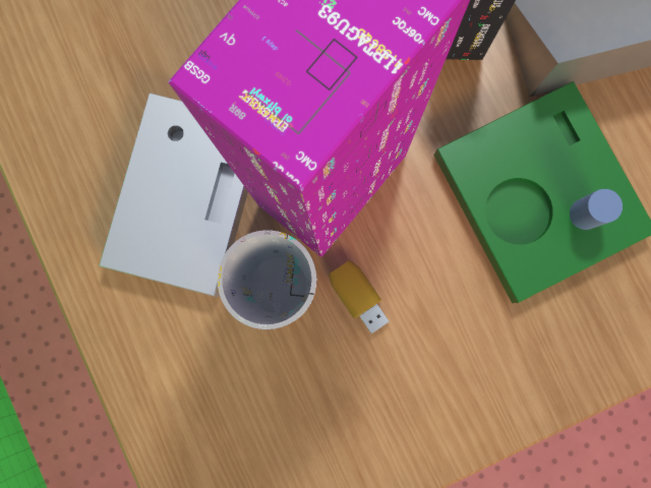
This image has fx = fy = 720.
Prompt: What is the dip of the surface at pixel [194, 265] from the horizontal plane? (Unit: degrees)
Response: 0°

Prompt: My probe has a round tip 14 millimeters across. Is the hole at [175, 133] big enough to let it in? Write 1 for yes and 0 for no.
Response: 0

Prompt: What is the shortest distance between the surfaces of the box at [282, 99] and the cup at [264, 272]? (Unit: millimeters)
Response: 4 millimeters

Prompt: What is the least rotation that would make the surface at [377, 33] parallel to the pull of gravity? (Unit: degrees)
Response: 90°

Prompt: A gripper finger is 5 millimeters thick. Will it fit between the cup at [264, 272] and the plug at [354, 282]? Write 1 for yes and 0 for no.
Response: 1

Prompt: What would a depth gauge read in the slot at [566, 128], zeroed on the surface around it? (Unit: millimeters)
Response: 5 millimeters

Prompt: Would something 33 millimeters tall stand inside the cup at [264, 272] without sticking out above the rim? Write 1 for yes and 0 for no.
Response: 1

